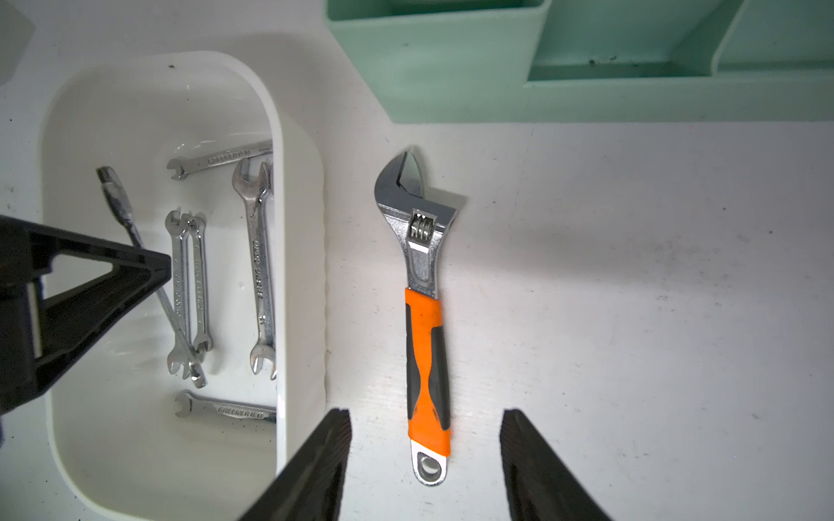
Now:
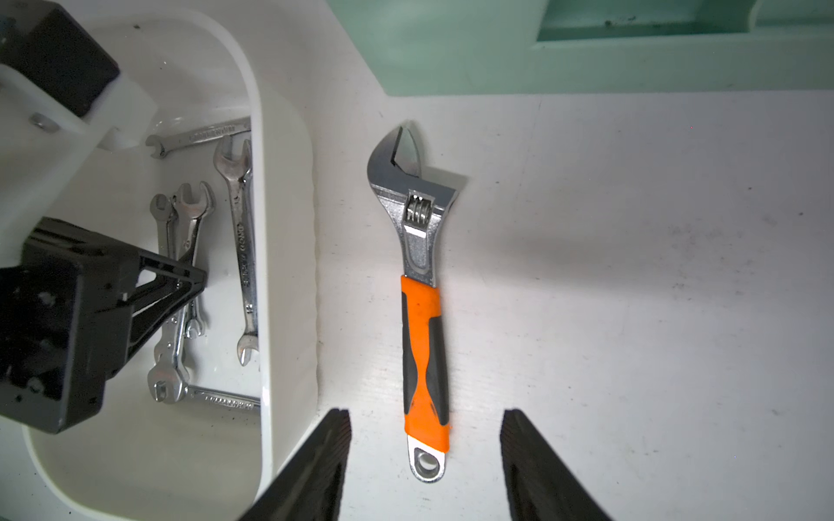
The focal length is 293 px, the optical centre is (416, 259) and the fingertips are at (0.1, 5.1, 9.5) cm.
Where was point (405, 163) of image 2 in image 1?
[409, 185]
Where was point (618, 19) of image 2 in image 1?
[601, 58]
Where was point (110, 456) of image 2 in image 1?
[128, 463]
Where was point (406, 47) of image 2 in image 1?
[410, 83]
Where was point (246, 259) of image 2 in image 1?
[260, 272]
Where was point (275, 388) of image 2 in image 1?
[290, 394]
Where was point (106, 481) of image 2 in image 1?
[125, 486]
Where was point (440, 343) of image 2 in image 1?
[442, 351]
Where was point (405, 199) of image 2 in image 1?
[410, 217]
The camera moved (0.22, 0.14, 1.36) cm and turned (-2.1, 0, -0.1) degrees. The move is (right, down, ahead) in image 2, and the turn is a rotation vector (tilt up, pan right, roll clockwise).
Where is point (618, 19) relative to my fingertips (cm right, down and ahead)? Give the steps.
In image 1: (601, 58)
Lens distortion: small
Corrected for the turn = (601, 58) rotated by (2.1, 0, 0.1) degrees = (606, 42)
Shift in y = 42 - 19 = 23 px
Pixels from centre = 42 - 259 = -217 px
Depth = (focal length · move down - pixels from centre · move ahead) / shift = (293 · 0.14 - (-217) · 1.36) / 23 = (41.02 - (-295.12)) / 23 = 336.14 / 23 = 14.6 cm
Right of the camera ≈ 10.1 cm
Down from the camera ≈ -11.2 cm
Offset = (right, down, depth) - fingertips = (10.1, -11.2, 14.6) - (0.1, 5.1, 9.5) = (10.0, -16.3, 5.1) cm
Between the fingers? no
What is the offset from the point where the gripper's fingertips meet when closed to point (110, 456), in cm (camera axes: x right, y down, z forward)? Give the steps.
In image 1: (128, 463)
Lens distortion: small
Corrected for the turn = (128, 463) rotated by (2.1, 0, 0.1) degrees = (135, 447)
Shift in x = 135 - 110 = 25 px
Pixels from centre = 135 - 416 = -281 px
Depth = (focal length · move right - pixels from centre · move ahead) / shift = (293 · 0.22 - (-281) · 1.36) / 25 = (64.46 - (-382.16)) / 25 = 446.62 / 25 = 17.9 cm
Right of the camera ≈ -18.8 cm
Down from the camera ≈ 11.4 cm
Offset = (right, down, depth) - fingertips = (-18.8, 11.4, 17.9) - (0.1, 5.1, 9.5) = (-18.9, 6.3, 8.4) cm
Between the fingers? no
